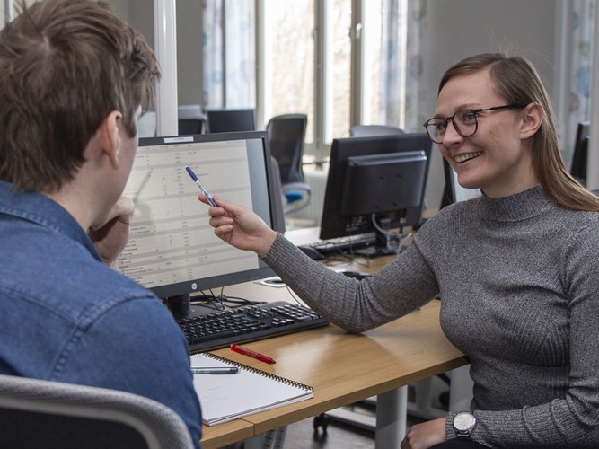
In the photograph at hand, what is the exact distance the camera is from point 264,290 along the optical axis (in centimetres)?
232

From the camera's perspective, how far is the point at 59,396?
70 centimetres

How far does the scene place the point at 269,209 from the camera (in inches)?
81.4

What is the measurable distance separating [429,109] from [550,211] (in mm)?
4438

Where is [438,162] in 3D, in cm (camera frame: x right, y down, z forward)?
(93, -42, 574)

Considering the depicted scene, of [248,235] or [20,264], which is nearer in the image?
[20,264]

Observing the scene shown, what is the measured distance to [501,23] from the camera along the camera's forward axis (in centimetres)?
556

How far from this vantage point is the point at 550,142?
1648 millimetres

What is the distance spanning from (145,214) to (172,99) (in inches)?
14.9

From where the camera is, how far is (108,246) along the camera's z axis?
4.99 ft

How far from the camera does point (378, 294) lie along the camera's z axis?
182cm

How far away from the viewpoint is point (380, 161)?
2.80 m

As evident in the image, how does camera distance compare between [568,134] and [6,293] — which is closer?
[6,293]

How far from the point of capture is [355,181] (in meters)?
2.75

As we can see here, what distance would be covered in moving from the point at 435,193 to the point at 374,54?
1.25 m

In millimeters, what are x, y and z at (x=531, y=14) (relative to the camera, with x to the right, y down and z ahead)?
(1444, -1308, 5392)

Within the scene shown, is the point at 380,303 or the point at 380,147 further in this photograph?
the point at 380,147

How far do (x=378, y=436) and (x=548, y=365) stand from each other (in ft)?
2.17

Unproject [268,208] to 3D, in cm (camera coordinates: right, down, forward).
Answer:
(-7, -4, 207)

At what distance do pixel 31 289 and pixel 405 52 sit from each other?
216 inches

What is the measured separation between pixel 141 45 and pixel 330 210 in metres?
1.79

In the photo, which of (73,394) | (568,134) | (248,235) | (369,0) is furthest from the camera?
(369,0)

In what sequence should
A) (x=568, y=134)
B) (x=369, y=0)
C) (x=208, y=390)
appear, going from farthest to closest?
(x=369, y=0) > (x=568, y=134) > (x=208, y=390)
